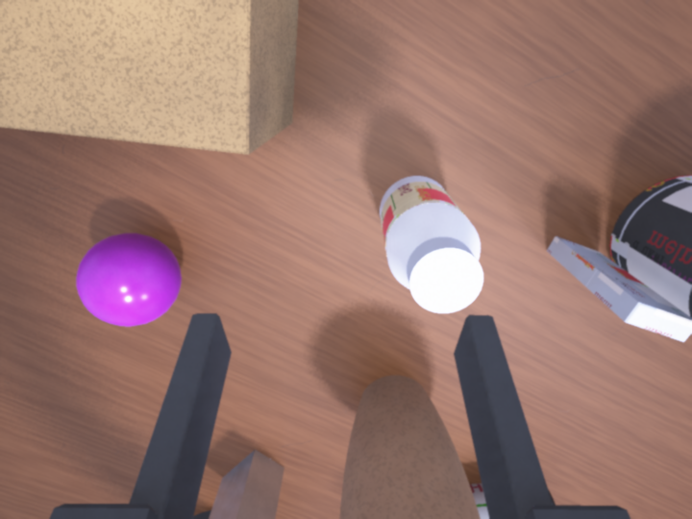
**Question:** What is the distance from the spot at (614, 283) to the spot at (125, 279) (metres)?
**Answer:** 0.256 metres.

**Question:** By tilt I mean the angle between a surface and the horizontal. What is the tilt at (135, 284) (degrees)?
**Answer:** 37 degrees.

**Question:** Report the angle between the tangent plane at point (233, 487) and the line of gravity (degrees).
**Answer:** 0 degrees.

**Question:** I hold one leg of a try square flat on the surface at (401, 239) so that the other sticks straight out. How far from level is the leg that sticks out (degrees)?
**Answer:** 25 degrees.

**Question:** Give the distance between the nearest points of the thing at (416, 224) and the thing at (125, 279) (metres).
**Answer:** 0.128 metres.

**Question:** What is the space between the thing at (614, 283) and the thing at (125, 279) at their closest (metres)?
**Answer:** 0.234 metres.

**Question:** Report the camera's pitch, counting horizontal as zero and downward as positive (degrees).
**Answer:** 66 degrees.

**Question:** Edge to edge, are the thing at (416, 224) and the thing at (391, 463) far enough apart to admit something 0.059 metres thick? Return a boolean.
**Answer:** True

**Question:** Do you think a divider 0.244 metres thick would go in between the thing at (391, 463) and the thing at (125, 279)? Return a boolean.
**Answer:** False

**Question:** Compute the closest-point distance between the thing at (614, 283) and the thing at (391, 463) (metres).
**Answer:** 0.120 metres.

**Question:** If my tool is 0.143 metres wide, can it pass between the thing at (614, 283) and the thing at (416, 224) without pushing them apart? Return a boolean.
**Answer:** False

